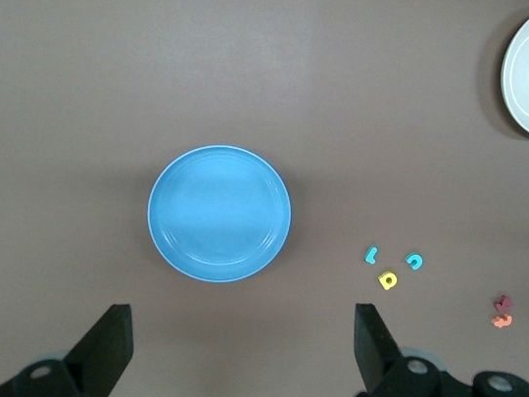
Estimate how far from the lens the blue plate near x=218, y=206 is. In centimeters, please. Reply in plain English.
Looking through the camera, the blue plate near x=218, y=206 is about 54.9cm away.
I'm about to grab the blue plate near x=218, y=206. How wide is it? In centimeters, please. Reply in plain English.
Width-wise, the blue plate near x=218, y=206 comes in at 19.8cm.
